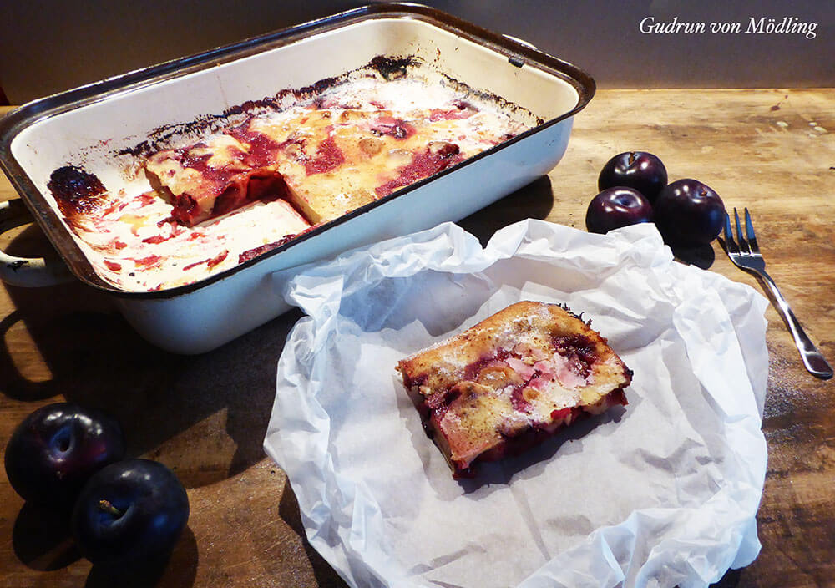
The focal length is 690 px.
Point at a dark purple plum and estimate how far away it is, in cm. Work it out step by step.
Position in the image: (130, 514)
Edges: (77, 544), (182, 484)
Span in the image = sqrt((182 - 77)^2 + (544 - 484)^2) = 121 px
True span ≈ 5.3 cm
Distance from the camera = focal length * true span / span in the image = 690 * 5.3 / 121 = 30.2 cm
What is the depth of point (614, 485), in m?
0.347
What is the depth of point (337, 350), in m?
0.388
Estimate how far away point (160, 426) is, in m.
0.366
